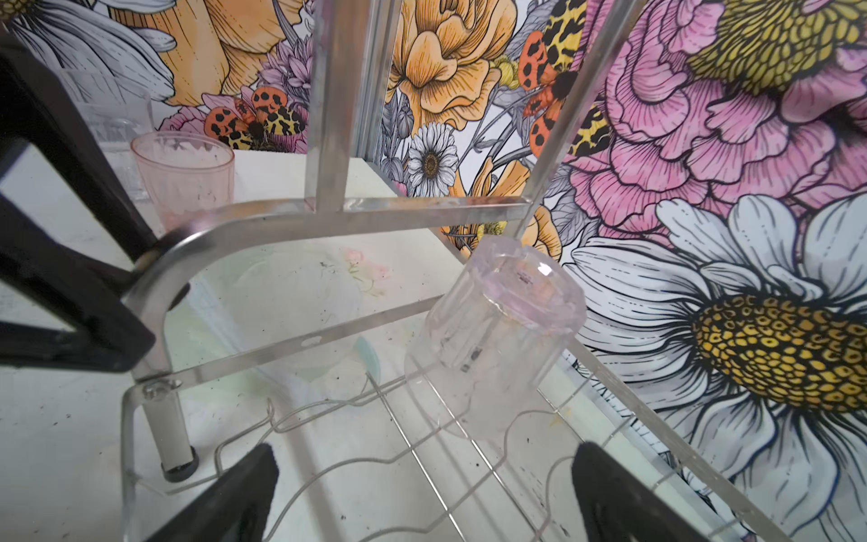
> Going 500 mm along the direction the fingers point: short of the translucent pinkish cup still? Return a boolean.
False
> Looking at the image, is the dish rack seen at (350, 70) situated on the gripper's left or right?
left
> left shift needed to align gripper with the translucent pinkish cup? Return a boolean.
True
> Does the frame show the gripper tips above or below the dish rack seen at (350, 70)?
Below
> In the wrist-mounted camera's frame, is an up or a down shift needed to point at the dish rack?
up
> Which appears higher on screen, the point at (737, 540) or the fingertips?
The fingertips
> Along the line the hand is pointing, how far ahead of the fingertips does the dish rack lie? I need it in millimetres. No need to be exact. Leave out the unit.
61
